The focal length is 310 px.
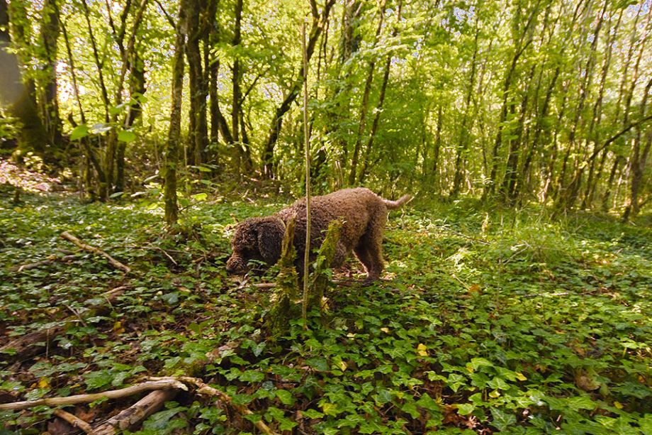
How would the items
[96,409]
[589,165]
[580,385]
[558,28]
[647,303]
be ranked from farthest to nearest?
[589,165], [558,28], [647,303], [580,385], [96,409]

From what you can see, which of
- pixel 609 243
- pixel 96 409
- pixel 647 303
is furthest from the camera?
pixel 609 243

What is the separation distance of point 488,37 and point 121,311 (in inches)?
405

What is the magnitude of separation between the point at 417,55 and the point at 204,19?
5074 millimetres

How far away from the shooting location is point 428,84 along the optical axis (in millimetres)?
9328

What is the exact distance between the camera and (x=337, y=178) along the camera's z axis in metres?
7.14

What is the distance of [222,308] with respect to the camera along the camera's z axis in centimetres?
294

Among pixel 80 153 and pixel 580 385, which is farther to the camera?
pixel 80 153

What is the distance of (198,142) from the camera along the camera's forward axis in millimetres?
9344

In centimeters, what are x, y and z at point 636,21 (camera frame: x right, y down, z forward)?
(1036, -652, 1049)

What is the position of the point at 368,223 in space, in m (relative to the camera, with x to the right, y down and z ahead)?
(0.55, 0.07, 4.08)

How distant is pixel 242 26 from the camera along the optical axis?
36.8ft

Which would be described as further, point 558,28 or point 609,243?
point 558,28

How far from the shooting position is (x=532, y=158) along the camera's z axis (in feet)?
33.3

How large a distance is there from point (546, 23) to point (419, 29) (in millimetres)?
5546

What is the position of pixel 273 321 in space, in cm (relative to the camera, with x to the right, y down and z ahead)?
(-42, 82, 250)

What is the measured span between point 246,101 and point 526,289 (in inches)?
509

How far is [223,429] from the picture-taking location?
1637 millimetres

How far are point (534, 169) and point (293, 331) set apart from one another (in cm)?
1457

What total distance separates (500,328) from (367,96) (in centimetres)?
541

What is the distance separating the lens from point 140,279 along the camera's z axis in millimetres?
3268

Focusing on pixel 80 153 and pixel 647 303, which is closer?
pixel 647 303

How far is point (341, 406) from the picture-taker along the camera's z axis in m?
1.81
